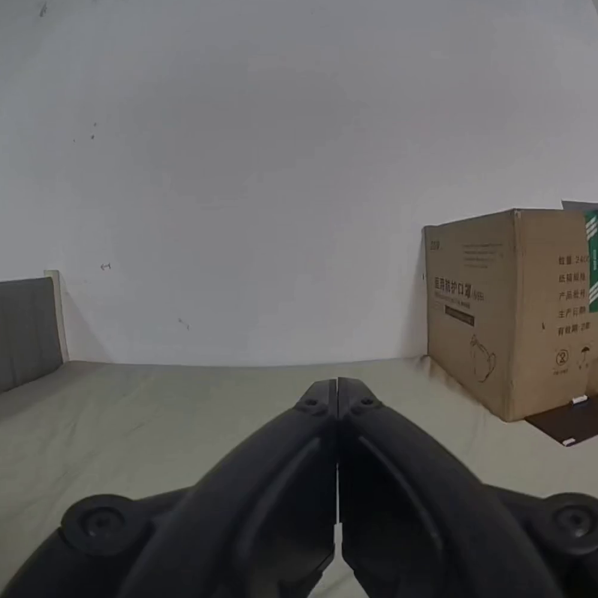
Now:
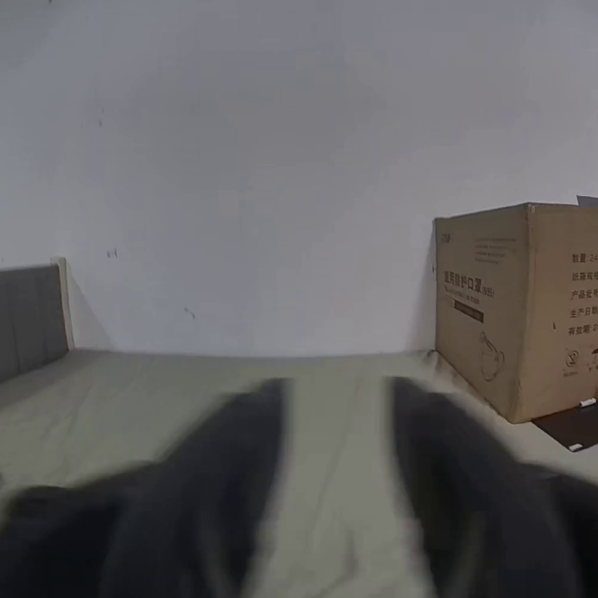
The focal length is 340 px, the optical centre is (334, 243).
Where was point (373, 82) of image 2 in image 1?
[361, 94]
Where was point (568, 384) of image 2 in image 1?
[559, 382]
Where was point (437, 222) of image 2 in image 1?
[426, 230]
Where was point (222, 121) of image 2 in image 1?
[214, 134]
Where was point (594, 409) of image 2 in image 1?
[585, 405]
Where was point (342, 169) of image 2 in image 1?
[332, 180]
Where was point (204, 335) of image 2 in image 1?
[198, 345]
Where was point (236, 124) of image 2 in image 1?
[228, 136]
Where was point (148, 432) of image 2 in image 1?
[149, 441]
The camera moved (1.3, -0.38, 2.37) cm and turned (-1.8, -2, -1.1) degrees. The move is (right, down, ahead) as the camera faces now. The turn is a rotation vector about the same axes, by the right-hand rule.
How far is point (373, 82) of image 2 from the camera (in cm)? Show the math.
Same point in image 1: (361, 94)
Lens distortion: too large to triangulate
Estimated depth ~ 123.1 cm
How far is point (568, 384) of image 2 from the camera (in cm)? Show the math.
Same point in image 1: (559, 382)
Lens distortion: too large to triangulate
Estimated depth ~ 63.5 cm
